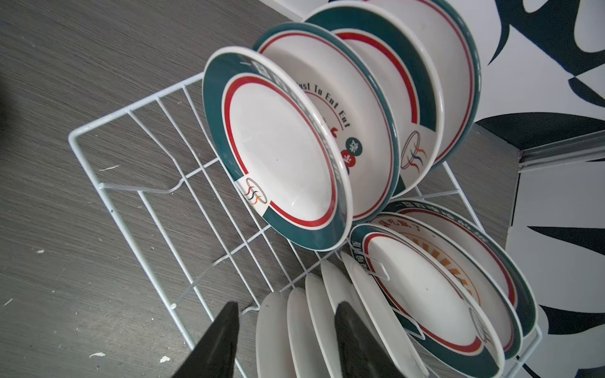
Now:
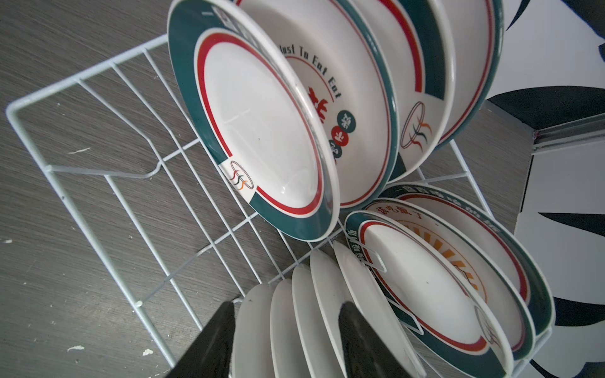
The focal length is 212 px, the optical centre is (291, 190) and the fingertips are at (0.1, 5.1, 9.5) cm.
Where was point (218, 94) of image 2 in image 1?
[241, 121]
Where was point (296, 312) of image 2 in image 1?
[312, 316]
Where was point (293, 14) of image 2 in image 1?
[308, 59]
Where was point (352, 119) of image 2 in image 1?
[359, 144]
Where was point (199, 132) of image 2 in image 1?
[219, 152]
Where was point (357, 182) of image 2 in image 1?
[363, 197]
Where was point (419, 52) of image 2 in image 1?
[413, 91]
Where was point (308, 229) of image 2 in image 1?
[325, 239]
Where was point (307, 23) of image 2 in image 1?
[320, 66]
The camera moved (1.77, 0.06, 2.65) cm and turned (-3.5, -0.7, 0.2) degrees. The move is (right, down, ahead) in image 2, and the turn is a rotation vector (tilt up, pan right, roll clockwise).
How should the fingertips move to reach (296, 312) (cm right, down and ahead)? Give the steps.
Match in image 1: (312, 316)
Lens distortion: small
Without the rotation = (312, 316) rotated by (3.5, 0.7, -0.2) degrees = (314, 299)
Parallax in x = 314 - 296 = 18 px
Pixels from centre = 314 - 291 = 23 px
Depth = (focal length * move right - pixels from centre * move ahead) / parallax = (212 * 1.77 - 23 * 2.65) / 18 = (375.24 - 60.95) / 18 = 314.29 / 18 = 17.5 cm
Right of the camera: about 0.4 cm
Down from the camera: about 9.4 cm
Offset = (right, down, depth) - fingertips = (0.4, 9.4, 17.5) - (0.1, 5.1, 9.5) = (0.3, 4.3, 8.0) cm
If I closed now, would that point be between the fingertips? no
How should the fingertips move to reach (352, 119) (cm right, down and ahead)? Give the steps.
Match in image 1: (359, 144)
Lens distortion: small, but non-square pixels can throw off triangulation
Estimated depth: about 15.9 cm
Right of the camera: about 4.6 cm
Down from the camera: about -5.0 cm
Offset = (right, down, depth) - fingertips = (4.6, -5.0, 15.9) - (0.1, 5.1, 9.5) = (4.5, -10.1, 6.4) cm
If I closed now, would that point be between the fingertips? no
